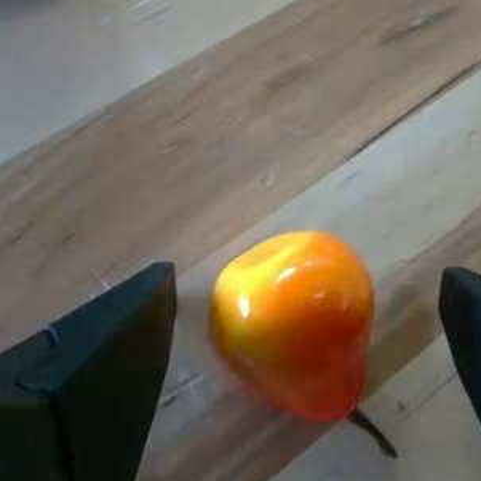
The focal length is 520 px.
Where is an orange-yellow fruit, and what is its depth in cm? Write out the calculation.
Location: (294, 294)
Edges: (279, 405), (302, 232)
Span in pixels = √((302 − 279)² + (405 − 232)²) = 175 px
True span ≈ 3.4 cm
Distance from the camera = focal length × true span / span in pixels = 520 × 3.4 / 175 = 10.1 cm
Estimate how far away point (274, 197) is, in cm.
12.0
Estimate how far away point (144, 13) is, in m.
0.131
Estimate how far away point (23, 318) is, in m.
0.106
